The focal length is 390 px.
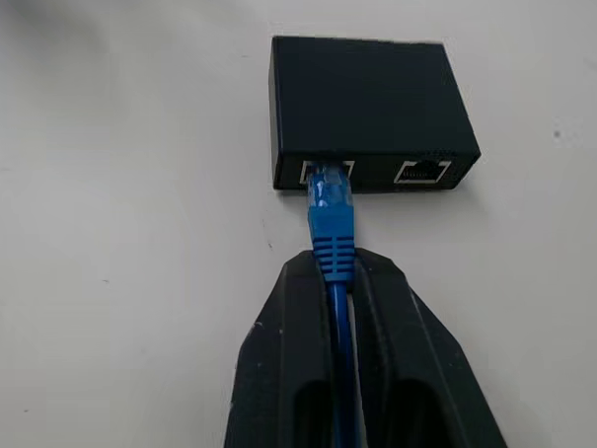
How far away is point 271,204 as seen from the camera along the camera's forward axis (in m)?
0.110

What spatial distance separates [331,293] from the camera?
88mm

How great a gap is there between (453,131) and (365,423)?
0.076 meters

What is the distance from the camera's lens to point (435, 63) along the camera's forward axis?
0.116 metres

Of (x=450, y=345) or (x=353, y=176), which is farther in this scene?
(x=353, y=176)

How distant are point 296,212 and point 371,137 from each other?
29mm

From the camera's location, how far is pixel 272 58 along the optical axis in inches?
4.64

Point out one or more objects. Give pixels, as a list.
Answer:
- cable (332, 221)

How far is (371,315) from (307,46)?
3.21 inches

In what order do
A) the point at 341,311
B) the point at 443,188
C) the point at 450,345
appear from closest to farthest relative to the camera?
the point at 450,345
the point at 341,311
the point at 443,188

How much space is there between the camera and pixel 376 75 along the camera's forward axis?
11.1 centimetres

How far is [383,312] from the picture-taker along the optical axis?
68 millimetres

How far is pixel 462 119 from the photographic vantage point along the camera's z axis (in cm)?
10.7

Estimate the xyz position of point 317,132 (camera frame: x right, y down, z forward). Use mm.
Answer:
(5, -24, 103)

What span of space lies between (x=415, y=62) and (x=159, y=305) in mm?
99

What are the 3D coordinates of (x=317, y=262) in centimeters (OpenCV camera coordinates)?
(0.4, 0.9, 8.5)

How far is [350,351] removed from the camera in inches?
3.37
